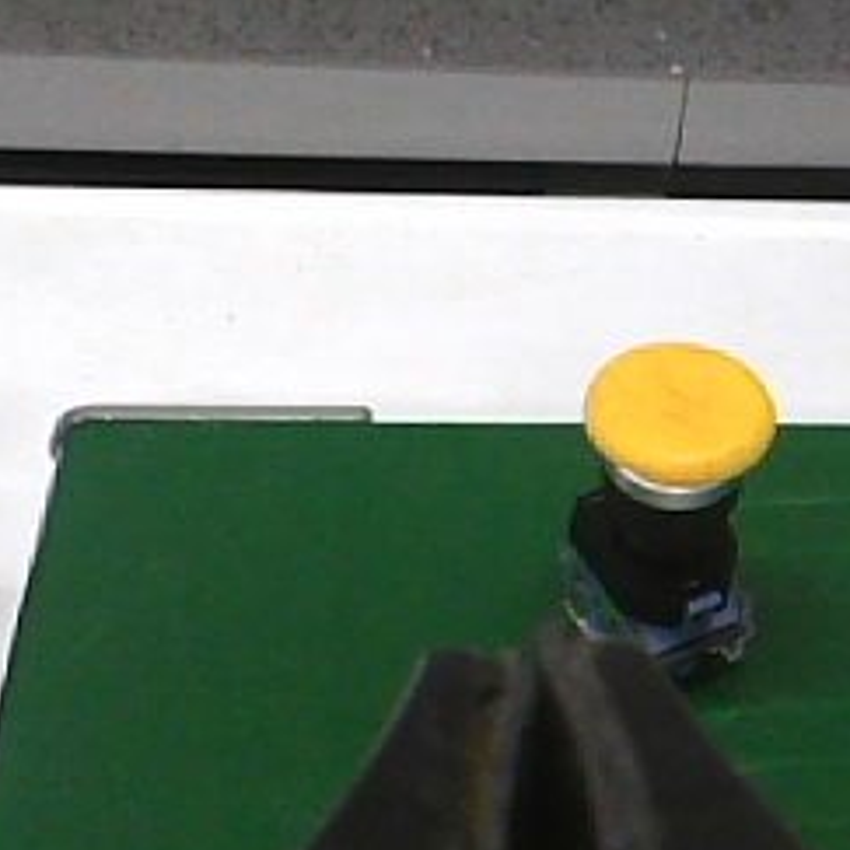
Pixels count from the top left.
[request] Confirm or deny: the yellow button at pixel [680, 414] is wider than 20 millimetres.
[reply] Yes.
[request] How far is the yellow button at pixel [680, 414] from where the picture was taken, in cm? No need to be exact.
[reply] 35 centimetres.
